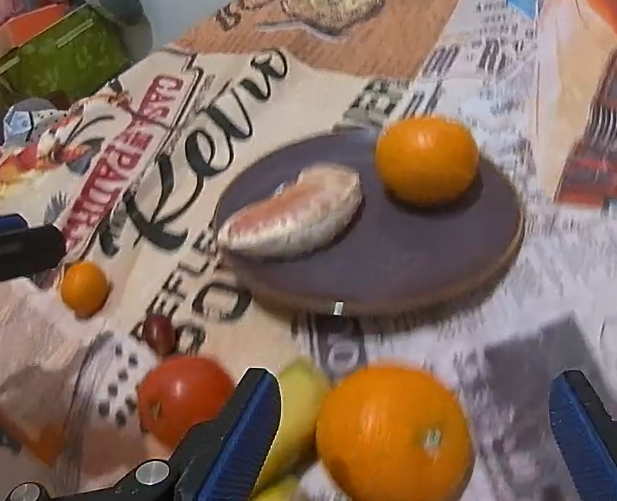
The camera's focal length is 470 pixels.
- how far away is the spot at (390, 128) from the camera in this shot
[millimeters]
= 303
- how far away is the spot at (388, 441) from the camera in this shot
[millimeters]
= 159
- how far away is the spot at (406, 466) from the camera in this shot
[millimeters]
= 156
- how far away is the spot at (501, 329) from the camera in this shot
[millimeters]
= 228
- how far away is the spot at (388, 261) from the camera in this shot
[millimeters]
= 273
